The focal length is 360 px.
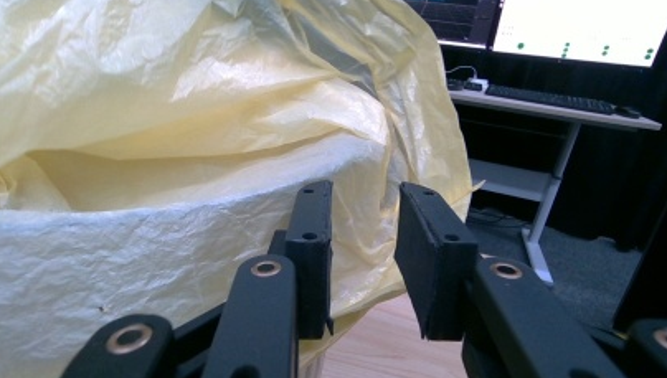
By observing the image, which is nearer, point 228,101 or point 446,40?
point 228,101

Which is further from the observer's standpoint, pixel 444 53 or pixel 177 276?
pixel 444 53

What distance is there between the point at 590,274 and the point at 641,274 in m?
0.541

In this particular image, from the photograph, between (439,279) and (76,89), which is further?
(76,89)

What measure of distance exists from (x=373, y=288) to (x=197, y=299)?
6.3cm

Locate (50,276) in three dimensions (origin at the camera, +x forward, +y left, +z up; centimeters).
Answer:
(11.1, 8.8, -2.7)

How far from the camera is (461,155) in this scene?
0.177 m

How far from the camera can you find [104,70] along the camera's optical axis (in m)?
0.162

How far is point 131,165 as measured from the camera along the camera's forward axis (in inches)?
6.65

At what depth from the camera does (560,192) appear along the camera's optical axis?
184.3cm

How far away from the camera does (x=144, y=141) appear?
16.4 cm

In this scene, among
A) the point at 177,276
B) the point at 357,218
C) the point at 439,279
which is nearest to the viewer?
the point at 439,279

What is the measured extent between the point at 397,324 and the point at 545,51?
1.525 meters

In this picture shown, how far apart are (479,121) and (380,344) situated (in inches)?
64.35

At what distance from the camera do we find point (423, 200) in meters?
0.093

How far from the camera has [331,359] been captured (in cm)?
35.0

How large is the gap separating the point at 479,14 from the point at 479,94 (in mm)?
425

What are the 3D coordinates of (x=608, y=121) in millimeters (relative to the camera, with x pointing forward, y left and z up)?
(1223, -947, 233)

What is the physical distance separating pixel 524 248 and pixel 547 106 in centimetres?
75.6

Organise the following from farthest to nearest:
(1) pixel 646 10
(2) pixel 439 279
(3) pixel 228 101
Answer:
(1) pixel 646 10
(3) pixel 228 101
(2) pixel 439 279

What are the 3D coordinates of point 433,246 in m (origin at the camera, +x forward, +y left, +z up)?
(0.075, -0.021, -0.012)

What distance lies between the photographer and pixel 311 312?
0.078 meters

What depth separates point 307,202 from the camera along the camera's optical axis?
93 millimetres
